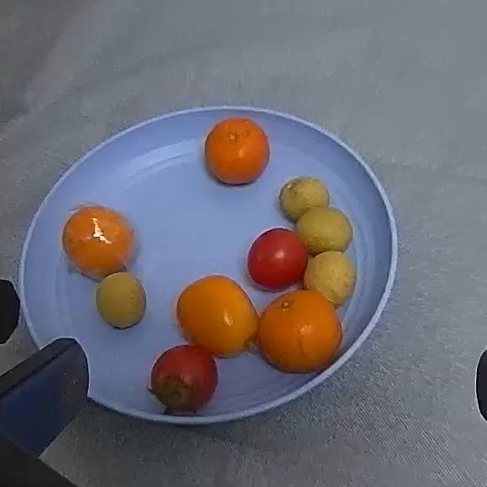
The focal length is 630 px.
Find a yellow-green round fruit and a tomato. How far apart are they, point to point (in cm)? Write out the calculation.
Yellow-green round fruit: at (118, 298), depth: about 30.5 cm
Tomato: at (277, 260), depth: about 30.8 cm
Offset in the image plane: about 8.2 cm
Depth offset = 30.8 - 30.5 = 0.3 cm
Total distance = sqrt(offset in the image plane^2 + depth offset^2) = sqrt(8.2^2 + 0.3^2) = 8.2 cm
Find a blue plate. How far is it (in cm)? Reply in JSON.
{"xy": [197, 226], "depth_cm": 35.1}
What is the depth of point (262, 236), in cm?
31.7
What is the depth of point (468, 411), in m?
0.27
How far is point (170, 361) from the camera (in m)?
0.28
